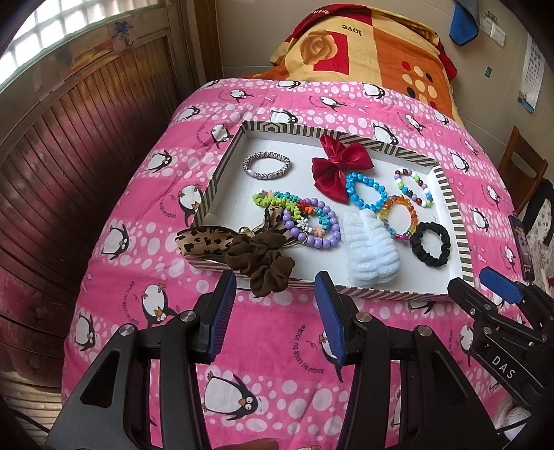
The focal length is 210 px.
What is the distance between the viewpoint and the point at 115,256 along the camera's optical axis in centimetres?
21.5

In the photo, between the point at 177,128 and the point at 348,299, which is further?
the point at 177,128

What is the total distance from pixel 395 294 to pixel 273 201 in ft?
0.531

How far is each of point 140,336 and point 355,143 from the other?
32.5 centimetres

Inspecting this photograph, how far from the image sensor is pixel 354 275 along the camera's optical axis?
0.189m

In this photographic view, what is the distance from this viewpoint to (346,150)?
10.98 inches

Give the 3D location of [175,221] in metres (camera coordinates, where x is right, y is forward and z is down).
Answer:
(-0.121, 0.242, -0.007)

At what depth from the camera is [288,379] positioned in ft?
0.524

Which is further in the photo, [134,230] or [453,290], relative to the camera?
[134,230]

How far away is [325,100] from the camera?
0.374 meters

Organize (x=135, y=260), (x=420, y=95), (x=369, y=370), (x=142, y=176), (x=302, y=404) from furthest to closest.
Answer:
(x=420, y=95), (x=142, y=176), (x=135, y=260), (x=302, y=404), (x=369, y=370)

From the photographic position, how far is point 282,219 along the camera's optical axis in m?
0.231

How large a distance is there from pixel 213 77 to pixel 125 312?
0.762 metres

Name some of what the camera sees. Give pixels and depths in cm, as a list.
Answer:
- brown scrunchie (263, 267): 16.2 cm

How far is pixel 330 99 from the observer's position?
0.375 m

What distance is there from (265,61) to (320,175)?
622mm

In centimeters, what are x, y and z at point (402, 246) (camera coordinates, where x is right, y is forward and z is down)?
(15.9, 22.9, 2.4)

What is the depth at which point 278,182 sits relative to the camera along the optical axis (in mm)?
277
